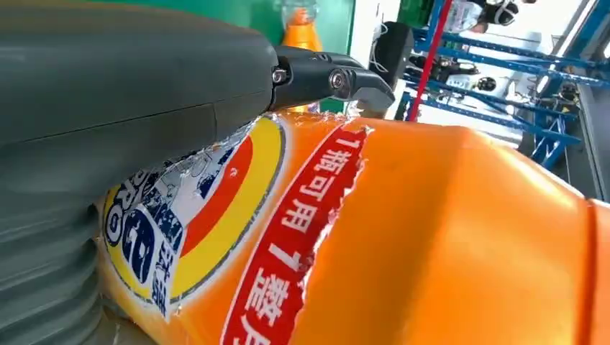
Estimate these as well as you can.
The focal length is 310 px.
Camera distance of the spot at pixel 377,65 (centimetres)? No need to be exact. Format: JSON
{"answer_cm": 104}
